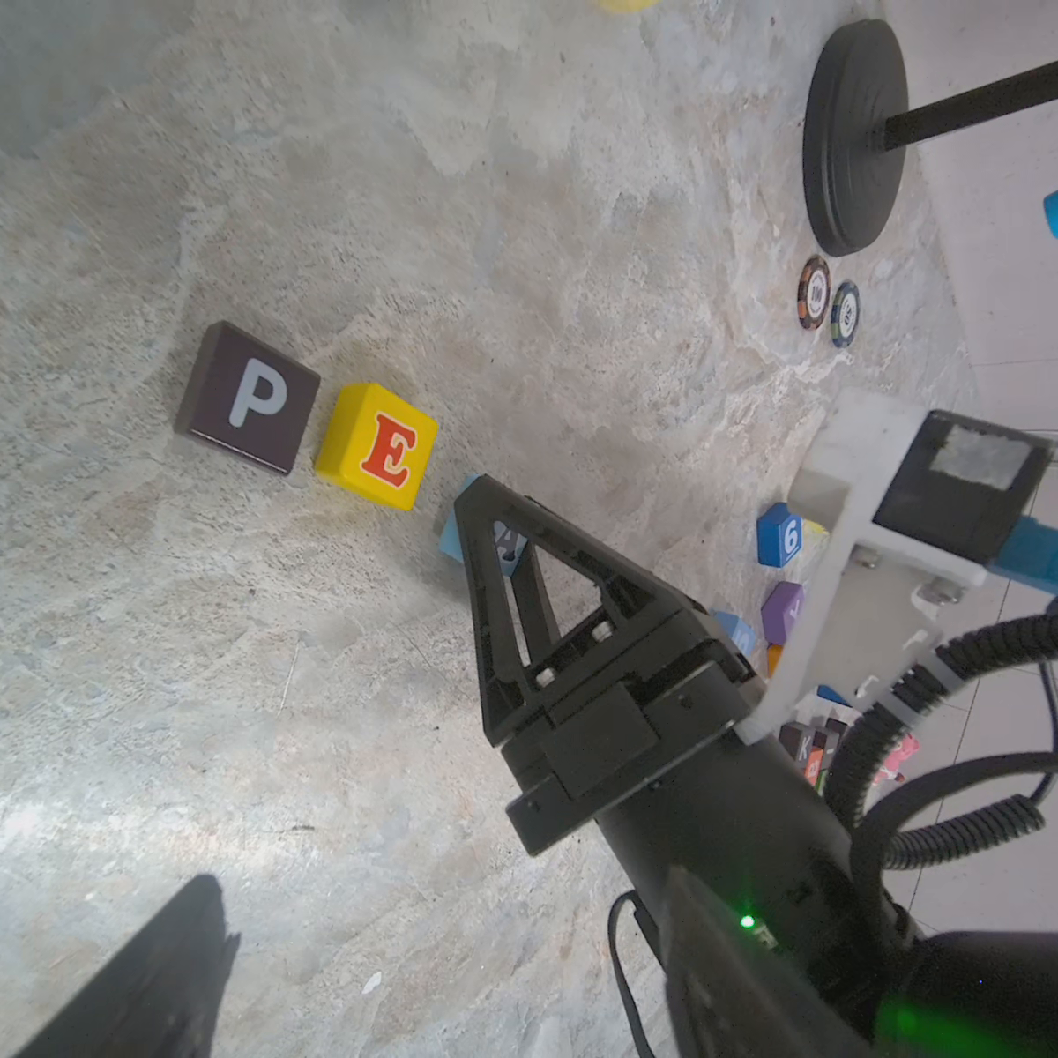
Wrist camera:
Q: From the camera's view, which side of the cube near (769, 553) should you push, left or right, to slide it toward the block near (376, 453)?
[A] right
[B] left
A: [A] right
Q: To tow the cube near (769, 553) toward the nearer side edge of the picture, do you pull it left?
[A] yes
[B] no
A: [B] no
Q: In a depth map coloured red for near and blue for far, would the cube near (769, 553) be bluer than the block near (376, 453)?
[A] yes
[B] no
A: [A] yes
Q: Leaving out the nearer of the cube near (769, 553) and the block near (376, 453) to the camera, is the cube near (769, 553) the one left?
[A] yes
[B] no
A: [A] yes
